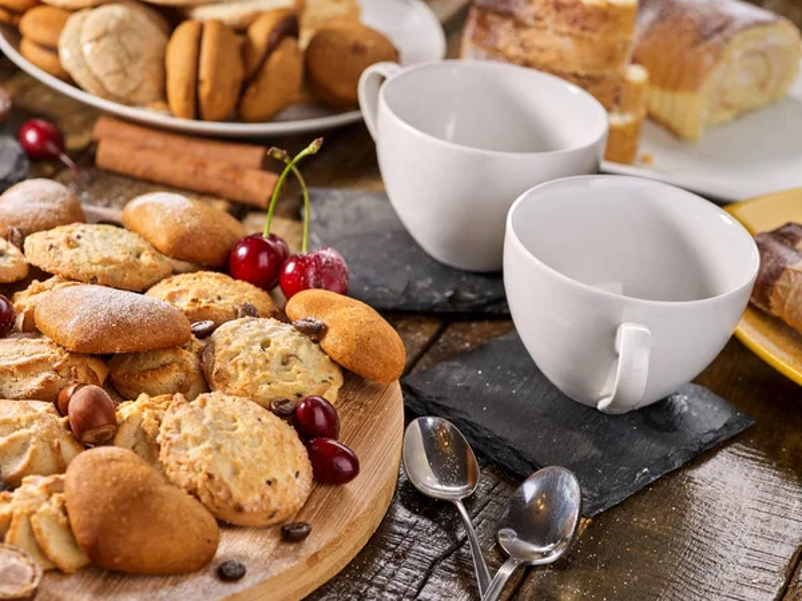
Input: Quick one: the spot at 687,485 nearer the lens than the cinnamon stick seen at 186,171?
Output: yes
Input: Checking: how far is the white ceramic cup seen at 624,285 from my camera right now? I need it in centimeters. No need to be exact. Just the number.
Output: 63
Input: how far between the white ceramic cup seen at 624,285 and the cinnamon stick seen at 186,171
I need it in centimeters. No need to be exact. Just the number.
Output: 23
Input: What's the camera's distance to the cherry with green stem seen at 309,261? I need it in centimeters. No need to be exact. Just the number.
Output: 61
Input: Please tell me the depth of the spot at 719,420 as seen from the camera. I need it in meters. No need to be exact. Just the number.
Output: 0.59
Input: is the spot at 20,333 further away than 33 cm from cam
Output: yes
